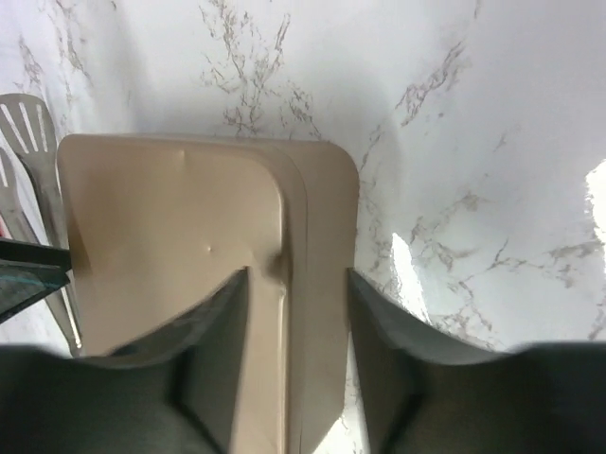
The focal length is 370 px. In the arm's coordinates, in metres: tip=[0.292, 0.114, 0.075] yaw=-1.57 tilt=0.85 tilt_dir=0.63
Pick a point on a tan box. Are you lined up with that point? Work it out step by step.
Tan box: pixel (169, 213)
Spot straight below the gripper: (306, 274)
Error right in the image ≈ -0.071 m
Error up in the image ≈ 0.021 m
Image right, in the arm's axes = (cos(yaw), sin(yaw)) = (cos(-1.57), sin(-1.57)) = (0.001, -1.000)
Image up, in the arm's axes = (-sin(yaw), cos(yaw)) = (1.000, 0.001)
Move = error right × image right + error up × image up = -0.071 × (0.001, -1.000) + 0.021 × (1.000, 0.001) = (0.021, 0.071) m
Goal = tip + move = (0.292, 0.114) + (0.021, 0.071) = (0.313, 0.185) m
Distance to move = √(0.021² + 0.071²) = 0.074 m
Lined up (within 0.02 m)? 0.074 ≥ 0.02, so no
